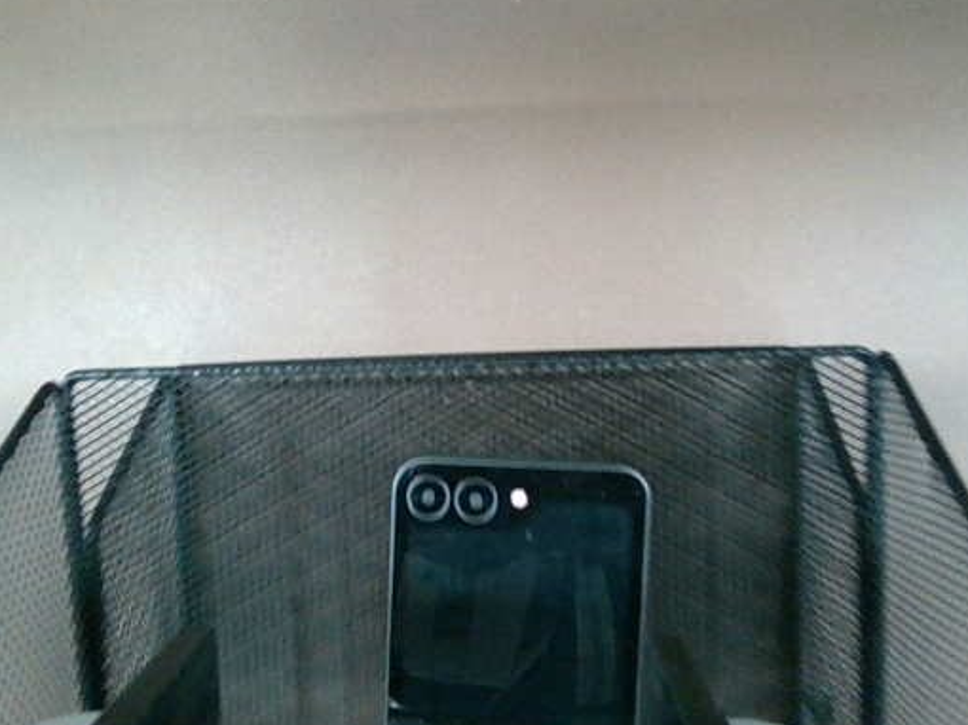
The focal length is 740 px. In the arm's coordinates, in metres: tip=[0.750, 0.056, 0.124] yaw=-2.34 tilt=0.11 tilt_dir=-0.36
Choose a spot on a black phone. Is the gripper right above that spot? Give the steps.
Black phone: at (515, 608)
Spot straight below the gripper: (451, 597)
Error right in the image ≈ 0.018 m
Error up in the image ≈ -0.003 m
Image right, in the arm's axes = (cos(yaw), sin(yaw)) = (cos(-2.34), sin(-2.34)) = (-0.696, -0.718)
Image up, in the arm's axes = (-sin(yaw), cos(yaw)) = (0.718, -0.696)
Move = error right * image right + error up * image up = 0.018 * (-0.696, -0.718) + (-0.003) * (0.718, -0.696) = (-0.015, -0.011) m
Target = tip + move = (0.750, 0.056) + (-0.015, -0.011) = (0.735, 0.045) m
Length of the move = sqrt((-0.015)^2 + (-0.011)^2) = 0.019 m
Lined up (within 0.02 m)? 0.019 < 0.02, so yes
